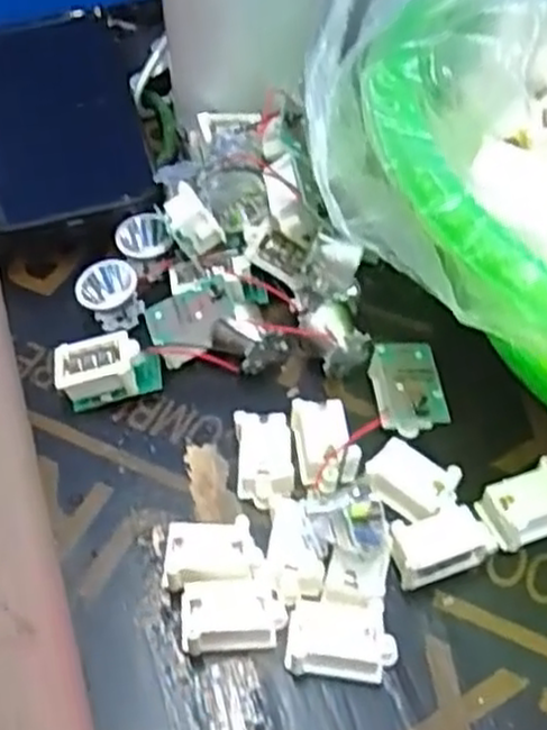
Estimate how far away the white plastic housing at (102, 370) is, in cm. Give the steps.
Endpoints: (53, 355), (139, 355)
True size: about 3.0 cm
Size in pixels = 139 - 53 = 86 px
Focal length: about 820 px
Depth = focal length * true size / size in pixels = 820 * 3.0 / 86 = 28.6 cm
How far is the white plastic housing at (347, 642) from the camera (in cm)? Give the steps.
Endpoints: (285, 649), (397, 649)
True size: about 3.1 cm
Size in pixels = 397 - 285 = 112 px
Depth = focal length * true size / size in pixels = 820 * 3.1 / 112 = 22.7 cm
